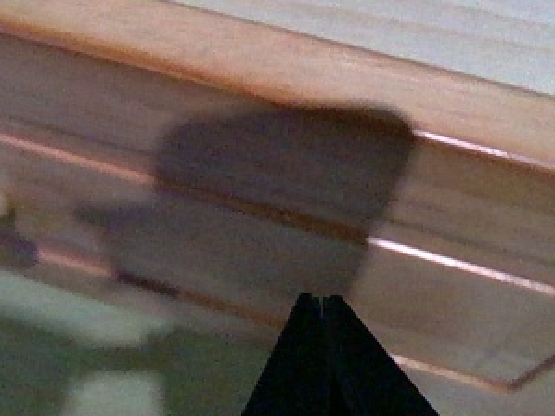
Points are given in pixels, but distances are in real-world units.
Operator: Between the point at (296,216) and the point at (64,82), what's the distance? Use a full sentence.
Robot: The distance from the point at (296,216) to the point at (64,82) is 0.045 m.
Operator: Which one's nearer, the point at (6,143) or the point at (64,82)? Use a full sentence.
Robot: Comparing how far the point at (6,143) and the point at (64,82) are from the camera, the nearer is the point at (64,82).
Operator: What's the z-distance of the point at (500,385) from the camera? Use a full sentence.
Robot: In camera coordinates, the point at (500,385) has a depth of 0.178 m.
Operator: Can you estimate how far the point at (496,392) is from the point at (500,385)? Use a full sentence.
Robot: The point at (500,385) and the point at (496,392) are 0.005 m apart.
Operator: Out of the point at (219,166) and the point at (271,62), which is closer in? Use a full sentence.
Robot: Of the two, the point at (219,166) and the point at (271,62), the one nearest the camera is the point at (271,62).
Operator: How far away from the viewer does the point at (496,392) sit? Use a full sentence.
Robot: The distance from the camera to the point at (496,392) is 0.182 m.
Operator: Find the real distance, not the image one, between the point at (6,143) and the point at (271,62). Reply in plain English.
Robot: Straight-line distance, the point at (6,143) to the point at (271,62): 0.062 m.
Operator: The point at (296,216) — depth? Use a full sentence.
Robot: Looking through the camera, the point at (296,216) is about 0.128 m away.
